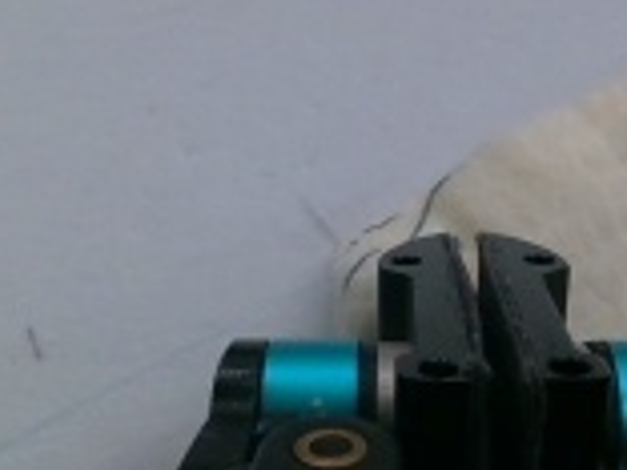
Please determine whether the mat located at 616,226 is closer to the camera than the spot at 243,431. No.
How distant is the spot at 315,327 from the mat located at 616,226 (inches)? 1.6 inches.
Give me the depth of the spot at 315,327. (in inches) 4.6 inches.
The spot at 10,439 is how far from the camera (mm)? 115 millimetres.
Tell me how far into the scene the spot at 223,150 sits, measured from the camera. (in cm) 13.9 centimetres.
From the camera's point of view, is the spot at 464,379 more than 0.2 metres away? No.
